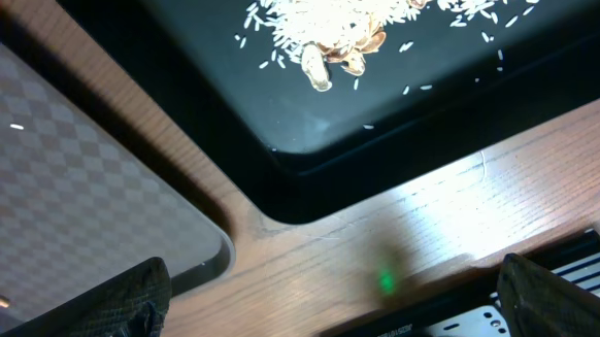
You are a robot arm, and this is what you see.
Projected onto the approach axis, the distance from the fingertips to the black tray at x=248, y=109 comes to 13.2 cm.
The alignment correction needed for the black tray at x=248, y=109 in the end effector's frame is 5.0 cm to the left and 1.5 cm up.
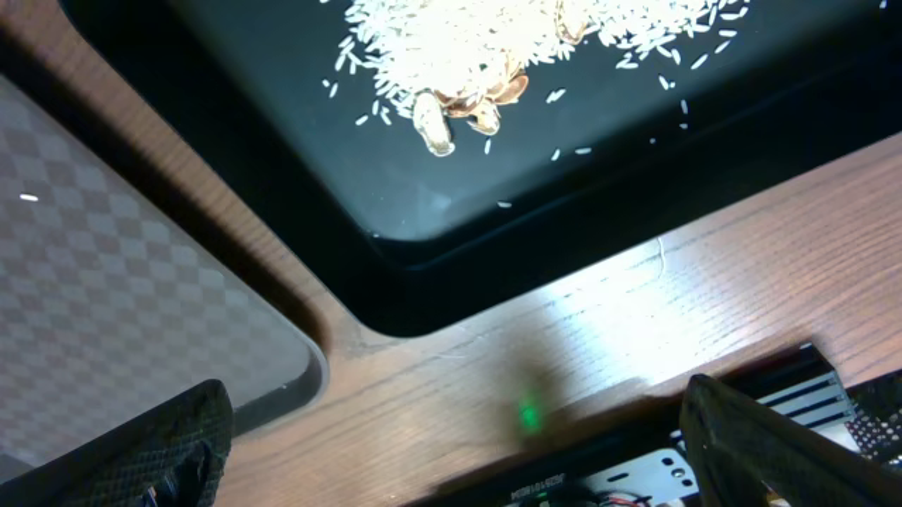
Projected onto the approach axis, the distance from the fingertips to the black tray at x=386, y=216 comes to 13.6 cm.
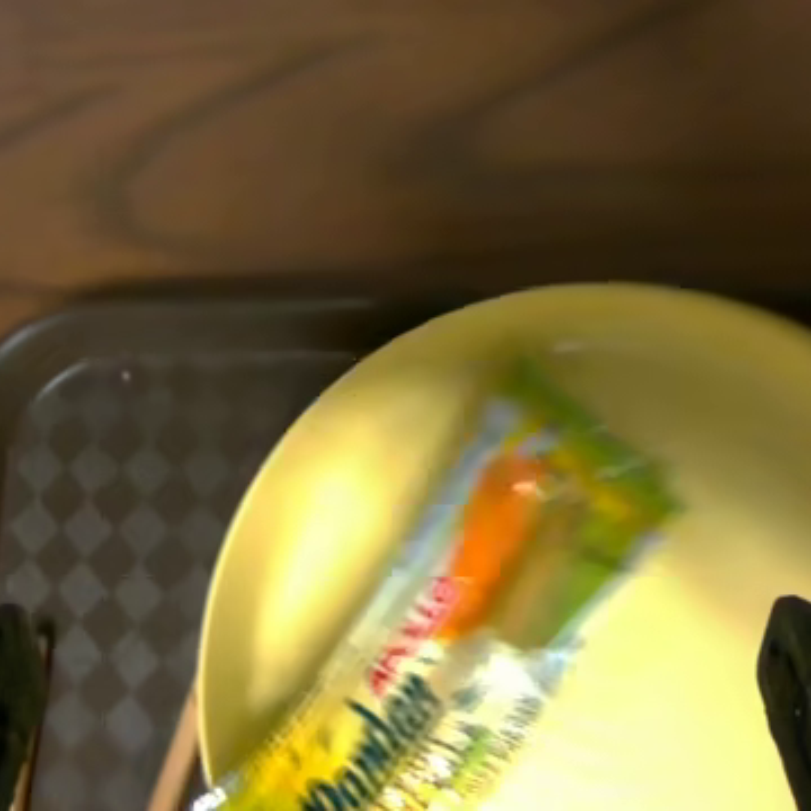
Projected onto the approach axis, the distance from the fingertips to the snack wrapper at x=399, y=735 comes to 5.0 cm.
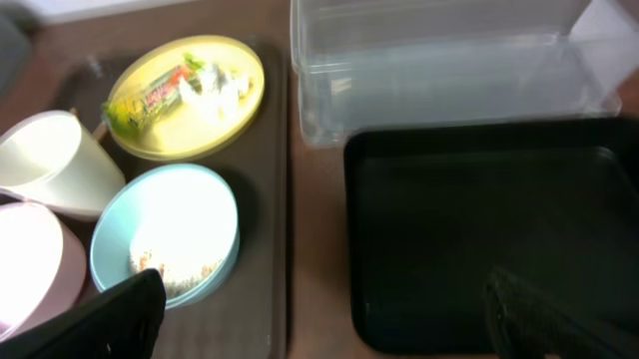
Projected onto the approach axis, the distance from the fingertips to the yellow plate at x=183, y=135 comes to 27.7 cm.
